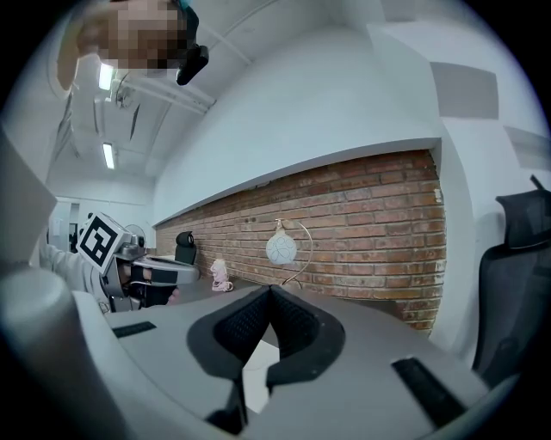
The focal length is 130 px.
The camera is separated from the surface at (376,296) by 0.458 m.
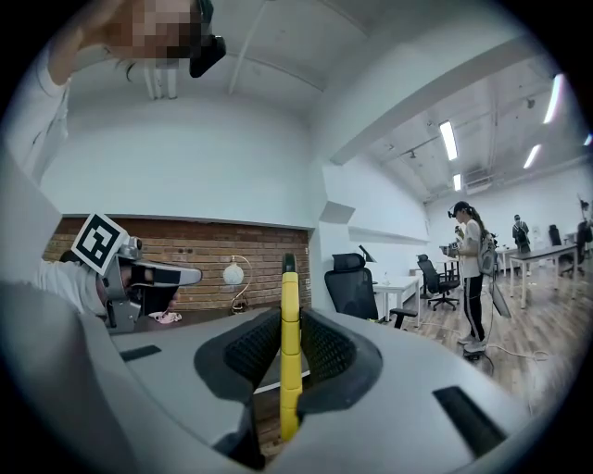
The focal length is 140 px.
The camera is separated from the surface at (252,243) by 1.162 m.
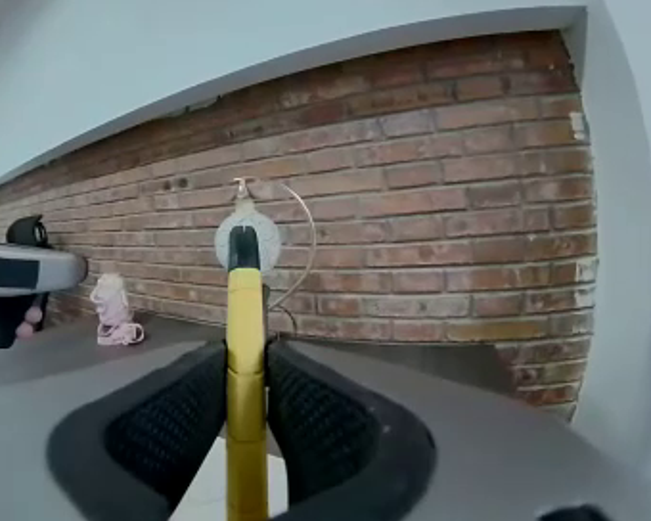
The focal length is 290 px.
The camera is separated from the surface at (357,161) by 0.657 m.
